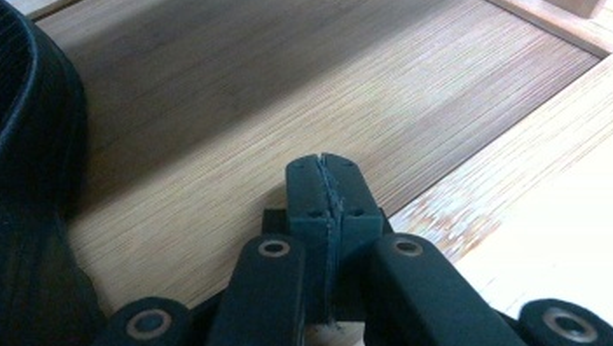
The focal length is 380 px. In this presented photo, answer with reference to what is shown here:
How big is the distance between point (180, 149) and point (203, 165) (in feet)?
0.04

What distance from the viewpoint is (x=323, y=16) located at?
0.16 m

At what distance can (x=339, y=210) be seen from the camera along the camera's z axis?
0.249ft

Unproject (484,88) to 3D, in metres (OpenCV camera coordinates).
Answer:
(0.061, -0.029, 0.134)

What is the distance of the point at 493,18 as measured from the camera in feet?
0.50

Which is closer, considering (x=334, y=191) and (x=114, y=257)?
(x=334, y=191)

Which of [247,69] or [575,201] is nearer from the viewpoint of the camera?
[575,201]

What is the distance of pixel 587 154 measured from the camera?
123 millimetres

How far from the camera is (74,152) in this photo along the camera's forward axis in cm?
13.3

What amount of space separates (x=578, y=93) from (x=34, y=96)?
171 millimetres

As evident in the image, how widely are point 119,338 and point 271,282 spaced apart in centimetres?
2.4

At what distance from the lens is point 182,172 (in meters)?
0.13

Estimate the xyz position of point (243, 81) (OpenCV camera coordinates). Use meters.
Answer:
(-0.025, -0.036, 0.147)

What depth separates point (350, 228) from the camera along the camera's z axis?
2.95 inches

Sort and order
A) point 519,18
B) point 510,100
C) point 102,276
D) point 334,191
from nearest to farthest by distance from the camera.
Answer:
point 334,191, point 102,276, point 510,100, point 519,18

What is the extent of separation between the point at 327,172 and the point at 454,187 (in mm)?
42

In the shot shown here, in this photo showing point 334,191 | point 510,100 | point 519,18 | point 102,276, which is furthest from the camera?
point 519,18

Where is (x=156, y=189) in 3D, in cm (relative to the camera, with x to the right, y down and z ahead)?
(-5.0, 0.6, 12.4)

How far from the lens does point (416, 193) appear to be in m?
0.12

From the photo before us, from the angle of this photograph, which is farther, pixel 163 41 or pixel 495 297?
pixel 163 41

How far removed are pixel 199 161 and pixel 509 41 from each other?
0.12 m

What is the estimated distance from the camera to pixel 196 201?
0.12 meters

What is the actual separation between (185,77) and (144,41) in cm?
3.5
